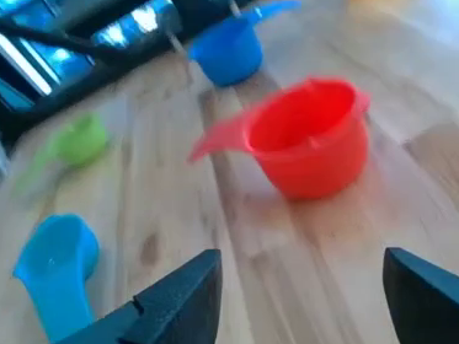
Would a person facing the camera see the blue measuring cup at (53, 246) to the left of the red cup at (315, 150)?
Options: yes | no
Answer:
no
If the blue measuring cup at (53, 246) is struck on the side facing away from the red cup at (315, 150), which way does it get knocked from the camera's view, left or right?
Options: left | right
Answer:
right
